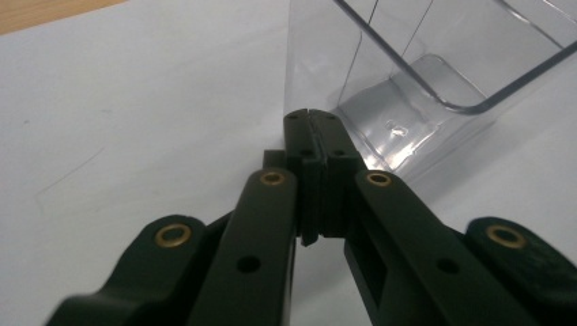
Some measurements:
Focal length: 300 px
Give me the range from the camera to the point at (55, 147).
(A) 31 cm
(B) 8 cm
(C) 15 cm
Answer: C
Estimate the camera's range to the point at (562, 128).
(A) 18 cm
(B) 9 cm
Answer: A
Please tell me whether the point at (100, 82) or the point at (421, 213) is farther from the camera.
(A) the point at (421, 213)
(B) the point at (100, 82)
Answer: B
